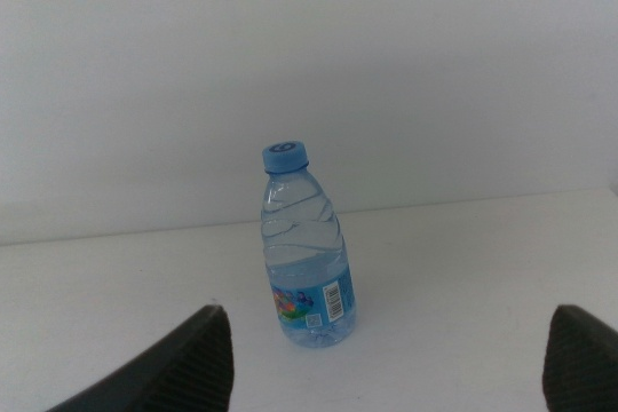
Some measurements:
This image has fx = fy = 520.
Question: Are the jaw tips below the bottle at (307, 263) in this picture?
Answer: yes

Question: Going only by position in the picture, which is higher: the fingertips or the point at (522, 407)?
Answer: the fingertips

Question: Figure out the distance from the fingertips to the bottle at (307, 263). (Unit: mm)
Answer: 273

